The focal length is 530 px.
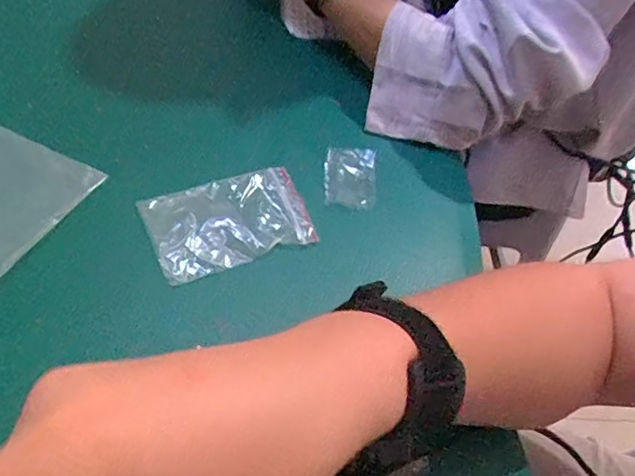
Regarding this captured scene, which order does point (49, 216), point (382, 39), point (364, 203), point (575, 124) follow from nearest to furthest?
point (49, 216)
point (364, 203)
point (382, 39)
point (575, 124)

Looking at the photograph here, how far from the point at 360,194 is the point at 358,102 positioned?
10.9cm

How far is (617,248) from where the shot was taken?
775mm

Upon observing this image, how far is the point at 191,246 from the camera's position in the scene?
37.9 cm

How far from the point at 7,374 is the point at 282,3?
43.0 cm

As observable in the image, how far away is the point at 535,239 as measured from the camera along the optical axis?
81.8 cm

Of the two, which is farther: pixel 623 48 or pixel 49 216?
pixel 623 48

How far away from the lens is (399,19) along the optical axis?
1.482ft

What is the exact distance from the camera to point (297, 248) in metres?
0.391

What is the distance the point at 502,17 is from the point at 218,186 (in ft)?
0.829

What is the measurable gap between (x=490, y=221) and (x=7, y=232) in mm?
616

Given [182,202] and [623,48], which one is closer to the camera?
[182,202]

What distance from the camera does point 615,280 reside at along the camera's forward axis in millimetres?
324

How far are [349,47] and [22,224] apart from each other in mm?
332

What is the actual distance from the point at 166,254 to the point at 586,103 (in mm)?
472

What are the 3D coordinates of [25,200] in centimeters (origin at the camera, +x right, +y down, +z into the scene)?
(-21.1, -2.7, 38.5)

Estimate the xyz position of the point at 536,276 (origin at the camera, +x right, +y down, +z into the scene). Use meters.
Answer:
(0.132, 0.023, 0.320)

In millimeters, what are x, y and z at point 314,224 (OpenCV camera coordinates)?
(-2, -10, 405)

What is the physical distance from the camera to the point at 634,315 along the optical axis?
31.2cm

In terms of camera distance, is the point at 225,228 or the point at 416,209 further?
the point at 416,209

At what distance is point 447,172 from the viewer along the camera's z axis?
462mm

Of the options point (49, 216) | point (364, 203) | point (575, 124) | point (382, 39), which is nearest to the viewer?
point (49, 216)

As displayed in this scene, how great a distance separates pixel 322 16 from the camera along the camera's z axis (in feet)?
1.760
